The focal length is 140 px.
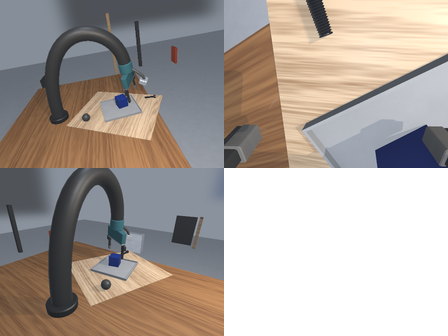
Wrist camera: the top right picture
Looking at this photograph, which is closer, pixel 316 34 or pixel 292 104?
pixel 316 34

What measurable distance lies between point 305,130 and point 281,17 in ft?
0.298

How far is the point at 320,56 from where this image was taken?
0.341 ft

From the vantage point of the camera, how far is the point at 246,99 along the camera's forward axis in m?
0.132

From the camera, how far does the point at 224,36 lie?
99.0 centimetres

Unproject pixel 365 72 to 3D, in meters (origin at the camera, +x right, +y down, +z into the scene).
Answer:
(0.022, -0.009, 0.103)

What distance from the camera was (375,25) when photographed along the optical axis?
91 mm

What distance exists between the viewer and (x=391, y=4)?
8.5cm

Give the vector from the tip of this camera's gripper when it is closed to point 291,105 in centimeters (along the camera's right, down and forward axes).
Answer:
(-4.3, -1.2, 3.7)

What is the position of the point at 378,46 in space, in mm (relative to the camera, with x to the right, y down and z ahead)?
(30, -26, 95)

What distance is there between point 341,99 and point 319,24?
0.197 ft

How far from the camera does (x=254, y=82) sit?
0.123 metres

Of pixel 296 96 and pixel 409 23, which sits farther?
pixel 296 96

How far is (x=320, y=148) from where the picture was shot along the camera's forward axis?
124 millimetres

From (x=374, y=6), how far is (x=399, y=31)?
2.3 centimetres

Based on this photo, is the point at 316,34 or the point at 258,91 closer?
the point at 316,34

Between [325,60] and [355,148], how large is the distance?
84 mm

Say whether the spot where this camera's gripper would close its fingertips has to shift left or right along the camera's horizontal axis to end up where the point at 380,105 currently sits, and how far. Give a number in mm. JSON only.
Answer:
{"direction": "right", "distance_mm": 32}

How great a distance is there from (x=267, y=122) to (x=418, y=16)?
0.506 feet

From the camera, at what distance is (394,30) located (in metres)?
0.090

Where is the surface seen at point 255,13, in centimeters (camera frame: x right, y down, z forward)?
(-52.5, -46.2, 89.7)

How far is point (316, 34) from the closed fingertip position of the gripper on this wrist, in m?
0.069

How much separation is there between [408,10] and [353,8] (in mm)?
34

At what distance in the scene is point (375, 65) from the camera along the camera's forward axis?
0.100 metres
